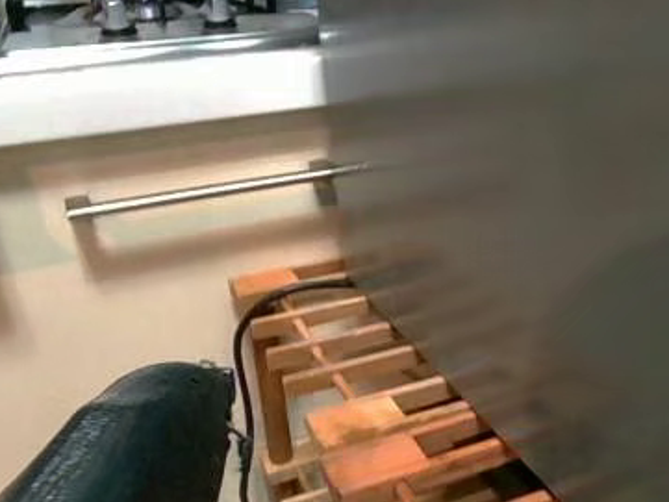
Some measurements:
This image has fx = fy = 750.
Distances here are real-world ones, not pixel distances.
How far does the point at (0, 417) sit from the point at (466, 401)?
0.377 meters.

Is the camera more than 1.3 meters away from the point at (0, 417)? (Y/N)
N.

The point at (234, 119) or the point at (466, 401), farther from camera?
The point at (234, 119).

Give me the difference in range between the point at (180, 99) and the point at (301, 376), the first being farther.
0.073 meters.

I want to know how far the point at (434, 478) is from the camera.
0.376 meters.

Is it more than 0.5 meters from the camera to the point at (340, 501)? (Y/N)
N.

